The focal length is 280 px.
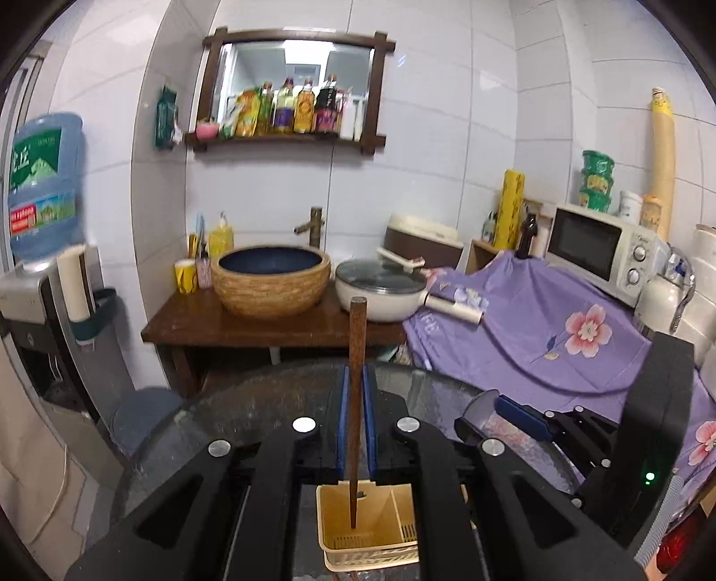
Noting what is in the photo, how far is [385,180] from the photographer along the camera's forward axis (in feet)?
3.440

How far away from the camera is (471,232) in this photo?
3.998ft

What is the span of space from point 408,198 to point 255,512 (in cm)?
118.7

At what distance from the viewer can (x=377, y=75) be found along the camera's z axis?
0.815m

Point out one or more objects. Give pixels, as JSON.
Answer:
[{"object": "brown chopstick", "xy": [357, 358]}, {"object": "cream caddy", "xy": [372, 543]}]

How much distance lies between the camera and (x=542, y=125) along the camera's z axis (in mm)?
848

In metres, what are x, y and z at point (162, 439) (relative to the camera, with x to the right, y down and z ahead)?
(-0.341, 0.243, 0.344)

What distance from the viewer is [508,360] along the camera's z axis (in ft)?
2.319

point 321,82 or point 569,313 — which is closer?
point 569,313

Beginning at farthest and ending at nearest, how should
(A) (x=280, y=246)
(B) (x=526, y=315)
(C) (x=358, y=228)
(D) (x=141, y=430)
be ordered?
(C) (x=358, y=228)
(A) (x=280, y=246)
(B) (x=526, y=315)
(D) (x=141, y=430)

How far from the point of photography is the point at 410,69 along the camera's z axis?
84.2cm

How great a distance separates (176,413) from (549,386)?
91.1 centimetres

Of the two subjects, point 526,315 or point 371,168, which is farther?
point 371,168

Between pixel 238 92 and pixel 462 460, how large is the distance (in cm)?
123.6

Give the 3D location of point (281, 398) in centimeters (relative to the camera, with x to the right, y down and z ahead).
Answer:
(-15.0, 19.3, 50.4)

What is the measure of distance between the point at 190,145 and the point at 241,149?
0.732 ft

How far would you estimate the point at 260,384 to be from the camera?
20.95 inches

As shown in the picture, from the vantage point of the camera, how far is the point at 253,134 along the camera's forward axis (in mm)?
791
